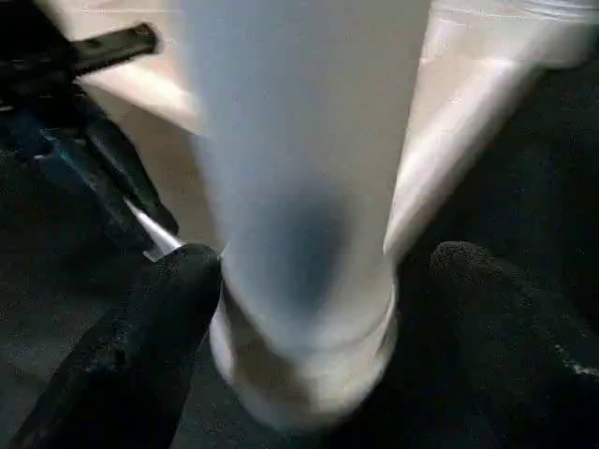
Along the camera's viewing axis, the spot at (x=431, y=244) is 23.4 centimeters out.
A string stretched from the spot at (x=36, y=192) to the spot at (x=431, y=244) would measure 27.9 centimeters.
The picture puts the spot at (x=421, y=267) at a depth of 22.4 centimeters.
